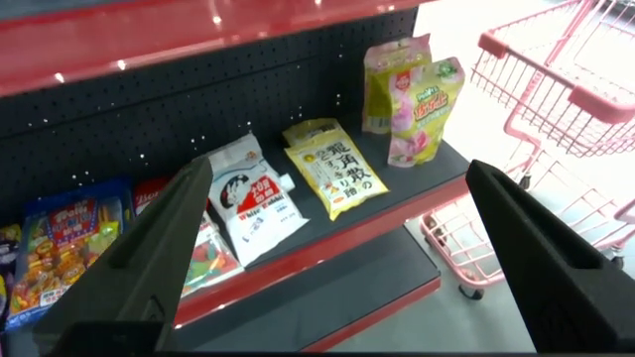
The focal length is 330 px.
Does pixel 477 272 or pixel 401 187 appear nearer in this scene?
pixel 401 187

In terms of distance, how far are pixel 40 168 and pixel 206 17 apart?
1.685ft

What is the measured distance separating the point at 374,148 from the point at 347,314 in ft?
1.488

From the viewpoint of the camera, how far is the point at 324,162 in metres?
0.652

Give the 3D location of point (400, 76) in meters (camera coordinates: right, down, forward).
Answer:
(0.153, -0.194, 0.579)

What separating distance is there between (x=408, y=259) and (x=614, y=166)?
48.79 inches

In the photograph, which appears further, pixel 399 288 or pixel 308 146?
pixel 399 288

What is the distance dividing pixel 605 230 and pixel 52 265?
1.673m

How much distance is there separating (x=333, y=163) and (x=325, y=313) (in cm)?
44.2

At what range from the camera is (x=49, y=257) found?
51.4 cm

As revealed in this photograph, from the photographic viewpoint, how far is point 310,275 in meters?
0.933

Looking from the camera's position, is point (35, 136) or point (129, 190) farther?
point (129, 190)

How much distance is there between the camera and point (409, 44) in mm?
661

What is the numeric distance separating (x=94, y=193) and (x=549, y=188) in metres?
1.581

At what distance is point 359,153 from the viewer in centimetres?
68.0

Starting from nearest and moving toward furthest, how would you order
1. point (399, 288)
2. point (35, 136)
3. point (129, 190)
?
point (35, 136), point (129, 190), point (399, 288)

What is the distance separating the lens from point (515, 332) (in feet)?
3.177

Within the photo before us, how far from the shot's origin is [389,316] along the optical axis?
97.8cm

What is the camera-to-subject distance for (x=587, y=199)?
1314 millimetres

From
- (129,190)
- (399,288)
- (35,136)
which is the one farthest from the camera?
(399,288)

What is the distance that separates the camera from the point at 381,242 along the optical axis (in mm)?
1003

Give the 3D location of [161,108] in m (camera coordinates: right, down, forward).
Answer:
(-0.274, -0.138, 0.581)

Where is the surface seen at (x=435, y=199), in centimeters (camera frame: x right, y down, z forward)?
(24.6, 2.9, 66.6)
